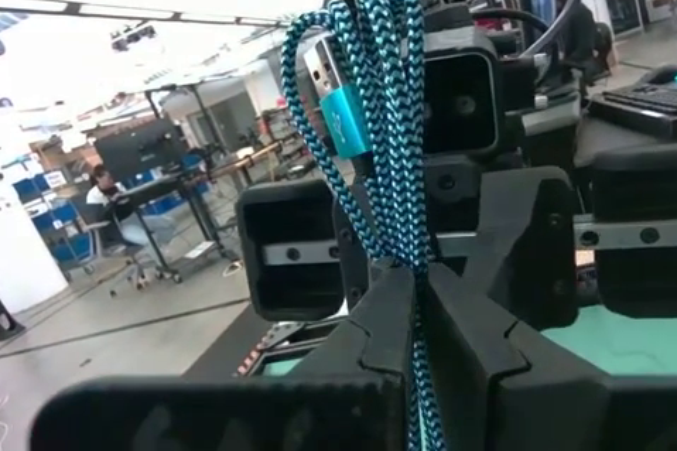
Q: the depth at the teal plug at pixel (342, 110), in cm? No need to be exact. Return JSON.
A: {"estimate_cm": 11}
